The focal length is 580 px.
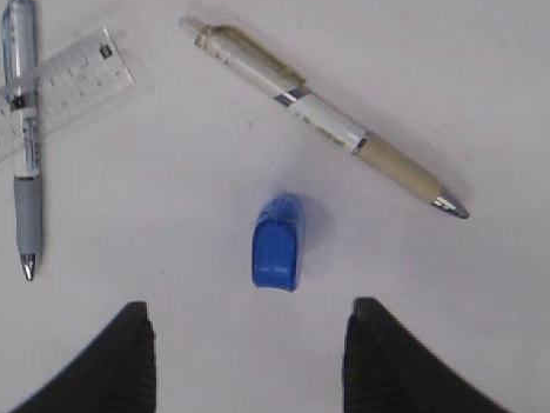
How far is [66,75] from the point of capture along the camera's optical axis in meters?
0.268

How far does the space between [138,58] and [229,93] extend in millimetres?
46

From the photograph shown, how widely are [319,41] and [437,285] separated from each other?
0.120 metres

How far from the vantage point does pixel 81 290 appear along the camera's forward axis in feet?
0.967

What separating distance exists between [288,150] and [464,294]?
102mm

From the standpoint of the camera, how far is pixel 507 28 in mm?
234

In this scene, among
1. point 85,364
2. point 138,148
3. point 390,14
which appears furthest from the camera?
point 138,148

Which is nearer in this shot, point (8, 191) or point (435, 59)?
point (435, 59)

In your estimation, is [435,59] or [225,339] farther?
[225,339]

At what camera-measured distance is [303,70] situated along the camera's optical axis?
25.1 cm

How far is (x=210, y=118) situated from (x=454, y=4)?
0.113 meters

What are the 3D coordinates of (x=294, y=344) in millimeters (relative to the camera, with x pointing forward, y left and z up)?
(282, -9, -67)

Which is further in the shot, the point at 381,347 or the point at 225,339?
the point at 225,339

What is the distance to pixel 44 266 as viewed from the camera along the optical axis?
295mm

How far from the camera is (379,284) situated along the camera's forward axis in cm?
26.8

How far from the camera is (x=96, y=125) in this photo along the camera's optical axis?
0.272 m

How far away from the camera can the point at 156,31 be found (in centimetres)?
25.7

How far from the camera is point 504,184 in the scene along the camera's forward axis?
249 mm

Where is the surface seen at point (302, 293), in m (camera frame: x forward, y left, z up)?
(0.276, -0.013, -0.041)

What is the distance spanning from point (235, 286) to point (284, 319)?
2.9 cm

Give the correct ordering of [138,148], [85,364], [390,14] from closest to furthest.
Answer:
[85,364] → [390,14] → [138,148]

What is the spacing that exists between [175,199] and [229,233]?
1.21 inches

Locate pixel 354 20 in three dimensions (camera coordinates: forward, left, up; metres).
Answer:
(0.243, -0.033, 0.078)
